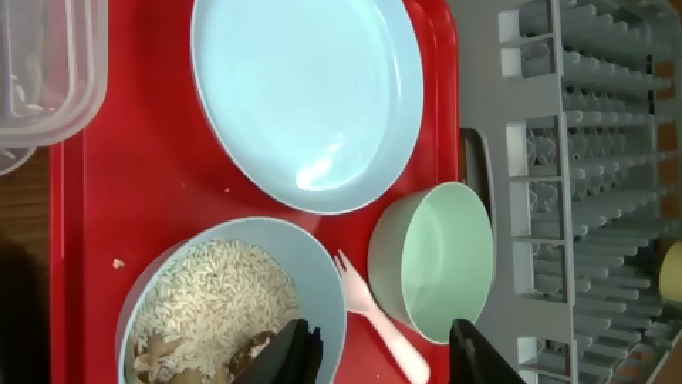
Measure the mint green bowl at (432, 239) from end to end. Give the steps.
Actual size ≈ 11.6 cm
Edges: (431, 189), (431, 342)
Size in pixels = 342 - 189 = 153 px
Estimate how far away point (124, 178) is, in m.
0.224
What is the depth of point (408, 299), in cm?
37.2
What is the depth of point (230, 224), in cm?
22.4
